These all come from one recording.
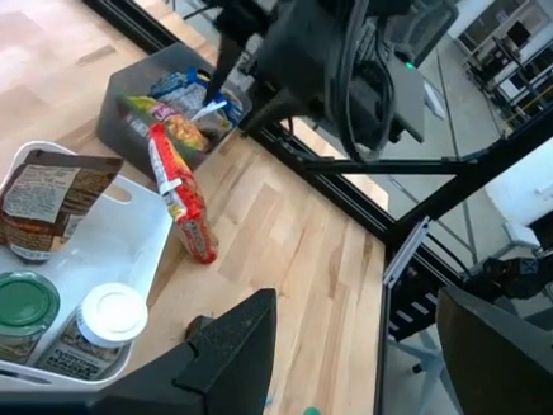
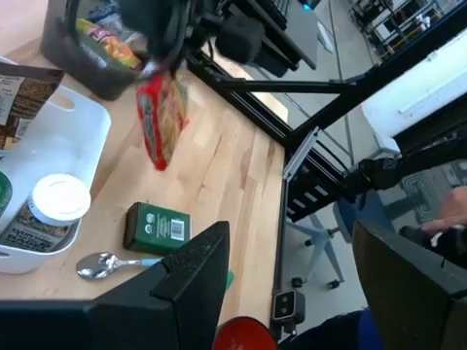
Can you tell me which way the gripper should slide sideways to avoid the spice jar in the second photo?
Right

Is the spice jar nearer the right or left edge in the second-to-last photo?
Left

